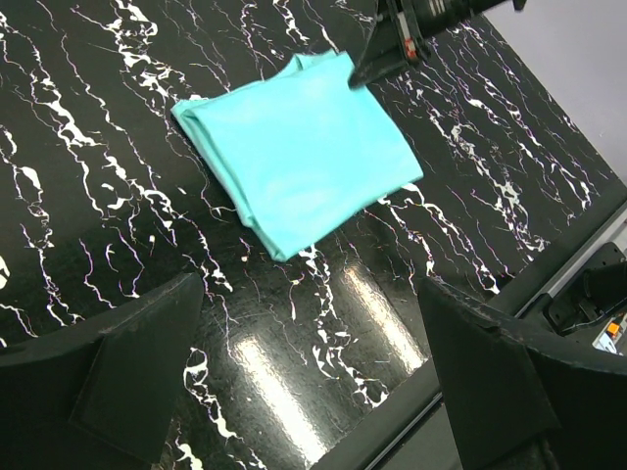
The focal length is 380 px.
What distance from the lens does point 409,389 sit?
0.395m

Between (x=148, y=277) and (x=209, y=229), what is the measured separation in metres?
0.074

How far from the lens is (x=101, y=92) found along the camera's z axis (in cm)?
40.2

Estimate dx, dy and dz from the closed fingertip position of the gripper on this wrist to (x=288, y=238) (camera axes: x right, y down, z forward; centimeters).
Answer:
(-2.5, -2.0, 24.3)

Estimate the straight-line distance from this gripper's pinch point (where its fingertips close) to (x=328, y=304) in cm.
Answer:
25.5

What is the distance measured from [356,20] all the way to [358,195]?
12.40 inches

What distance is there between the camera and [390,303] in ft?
1.387

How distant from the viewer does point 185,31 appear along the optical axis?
46.5 cm

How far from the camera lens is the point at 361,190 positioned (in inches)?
17.23

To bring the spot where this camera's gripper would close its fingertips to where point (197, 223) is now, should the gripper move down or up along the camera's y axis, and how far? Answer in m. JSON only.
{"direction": "up", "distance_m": 0.034}

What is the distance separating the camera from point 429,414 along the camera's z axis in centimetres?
39.1

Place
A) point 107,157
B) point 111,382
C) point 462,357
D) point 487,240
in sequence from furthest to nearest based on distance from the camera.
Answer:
point 487,240, point 107,157, point 462,357, point 111,382

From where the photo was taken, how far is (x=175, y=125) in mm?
415

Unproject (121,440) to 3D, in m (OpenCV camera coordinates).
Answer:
(-0.046, 0.048, 0.090)

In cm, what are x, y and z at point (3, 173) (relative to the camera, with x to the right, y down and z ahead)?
(-28.3, -5.9, 34.3)

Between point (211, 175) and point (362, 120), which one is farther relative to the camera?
point (362, 120)

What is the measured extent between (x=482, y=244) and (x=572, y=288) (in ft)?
0.454

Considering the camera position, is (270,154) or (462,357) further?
(270,154)

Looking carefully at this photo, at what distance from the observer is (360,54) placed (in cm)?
54.9

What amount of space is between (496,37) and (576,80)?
0.163 m

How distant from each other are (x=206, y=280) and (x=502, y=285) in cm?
36.1

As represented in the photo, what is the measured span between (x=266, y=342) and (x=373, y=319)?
11.8 centimetres

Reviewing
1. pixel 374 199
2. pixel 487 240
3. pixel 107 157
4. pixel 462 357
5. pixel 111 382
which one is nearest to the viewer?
pixel 111 382

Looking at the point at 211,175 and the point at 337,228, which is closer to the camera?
the point at 211,175

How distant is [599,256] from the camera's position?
1.800 feet

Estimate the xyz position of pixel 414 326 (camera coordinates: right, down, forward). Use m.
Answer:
(0.111, 0.097, 0.422)

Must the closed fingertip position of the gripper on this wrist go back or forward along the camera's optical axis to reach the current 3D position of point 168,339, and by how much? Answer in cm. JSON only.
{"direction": "back", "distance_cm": 3.2}
